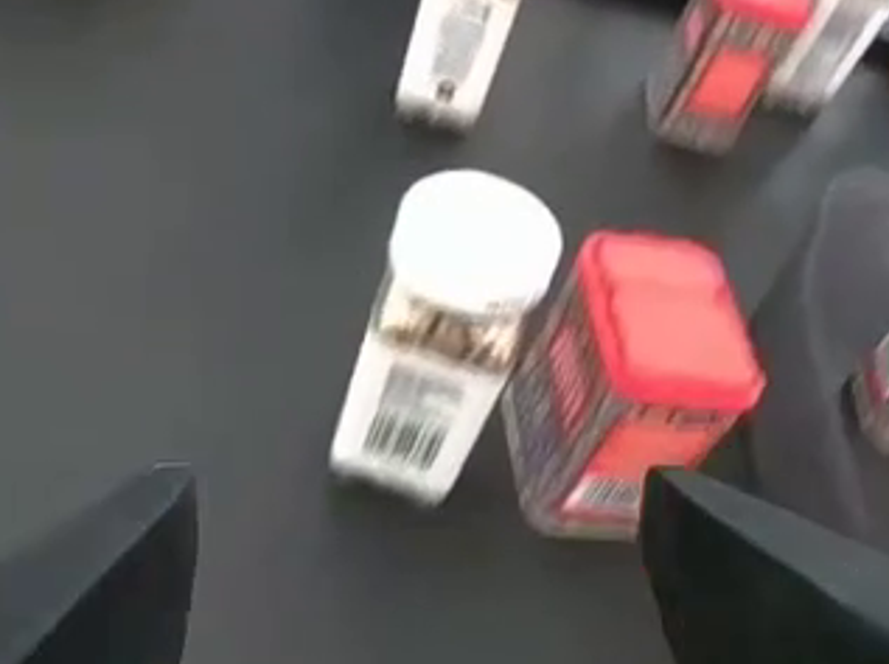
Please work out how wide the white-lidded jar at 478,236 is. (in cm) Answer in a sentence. From the image, the width of the white-lidded jar at 478,236 is estimated at 4.1 cm.
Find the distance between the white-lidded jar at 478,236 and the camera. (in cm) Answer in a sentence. The distance from the camera to the white-lidded jar at 478,236 is 24.4 cm.
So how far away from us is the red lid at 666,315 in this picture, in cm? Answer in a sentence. The camera is separated from the red lid at 666,315 by 27.5 cm.
